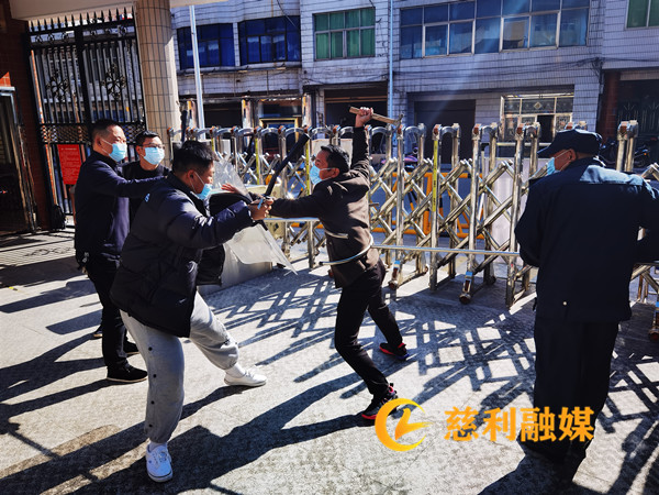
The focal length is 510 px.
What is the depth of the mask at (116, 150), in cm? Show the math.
Opposite edges: (104, 140), (123, 160)
Actual span ≈ 17.9 cm
Span in pixels = √((123 - 104)² + (160 - 140)²) = 28 px
Distance from the camera = focal length × actual span / span in pixels = 510 × 17.9 / 28 = 326.0 cm
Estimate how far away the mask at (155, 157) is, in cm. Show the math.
Opposite edges: (143, 156), (164, 156)
Actual span ≈ 14.6 cm
Span in pixels = 164 - 143 = 21 px
Distance from the camera = focal length × actual span / span in pixels = 510 × 14.6 / 21 = 354.6 cm
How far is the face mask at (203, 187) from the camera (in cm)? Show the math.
Opposite edges: (197, 172), (198, 198)
Actual span ≈ 12.7 cm
Span in pixels = √((198 - 197)² + (198 - 172)²) = 26 px
Distance from the camera = focal length × actual span / span in pixels = 510 × 12.7 / 26 = 249.1 cm
